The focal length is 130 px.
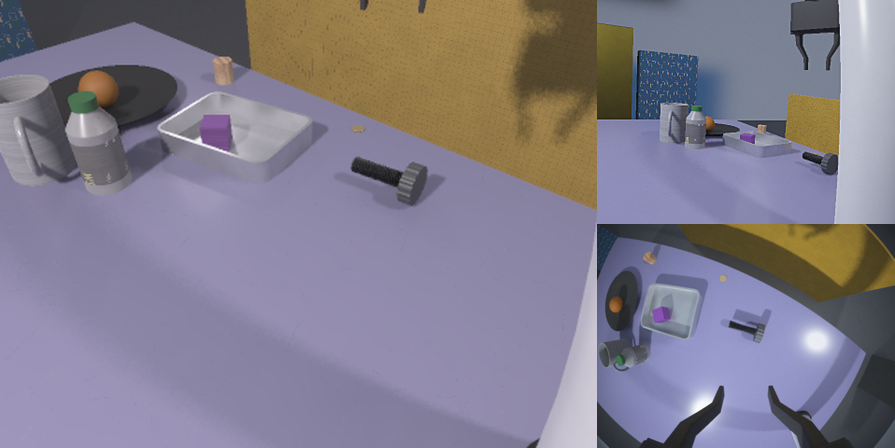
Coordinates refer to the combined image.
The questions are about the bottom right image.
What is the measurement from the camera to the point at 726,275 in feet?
1.096

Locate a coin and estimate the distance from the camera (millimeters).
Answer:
[722, 278], 333 millimeters

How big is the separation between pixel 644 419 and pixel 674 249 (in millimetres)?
673

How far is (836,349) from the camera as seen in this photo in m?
0.360

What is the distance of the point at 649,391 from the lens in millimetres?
363

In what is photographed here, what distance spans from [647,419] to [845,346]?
82.4 cm

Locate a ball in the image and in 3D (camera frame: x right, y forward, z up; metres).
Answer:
(616, 304), at (-0.433, 0.284, 0.105)

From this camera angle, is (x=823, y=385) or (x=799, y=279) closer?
(x=823, y=385)

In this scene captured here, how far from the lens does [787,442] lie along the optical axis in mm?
394

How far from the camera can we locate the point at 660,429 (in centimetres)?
38.1

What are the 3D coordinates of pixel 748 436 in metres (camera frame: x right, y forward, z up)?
(0.009, 0.385, -0.362)

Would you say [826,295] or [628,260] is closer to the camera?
[628,260]

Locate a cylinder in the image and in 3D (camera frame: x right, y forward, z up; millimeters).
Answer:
(649, 258), at (-302, 290, 243)

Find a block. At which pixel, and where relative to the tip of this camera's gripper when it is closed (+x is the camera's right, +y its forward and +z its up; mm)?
(661,314), offset (-226, 177, 112)

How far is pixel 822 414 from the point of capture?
384 millimetres

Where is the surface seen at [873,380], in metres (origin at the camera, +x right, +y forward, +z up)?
(1.348, 0.881, -0.464)

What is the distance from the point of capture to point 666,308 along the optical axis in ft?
1.058

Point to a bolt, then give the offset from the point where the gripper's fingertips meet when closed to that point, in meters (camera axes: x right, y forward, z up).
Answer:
(749, 330), offset (0.009, 0.193, 0.069)

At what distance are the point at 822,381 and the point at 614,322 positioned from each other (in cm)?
78.0

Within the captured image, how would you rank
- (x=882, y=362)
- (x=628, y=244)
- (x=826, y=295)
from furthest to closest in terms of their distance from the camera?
(x=882, y=362) > (x=826, y=295) > (x=628, y=244)

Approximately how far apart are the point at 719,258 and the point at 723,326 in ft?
2.792

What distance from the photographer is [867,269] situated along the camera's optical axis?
13.36 inches

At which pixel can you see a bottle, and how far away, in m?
(633, 355), 0.273 m
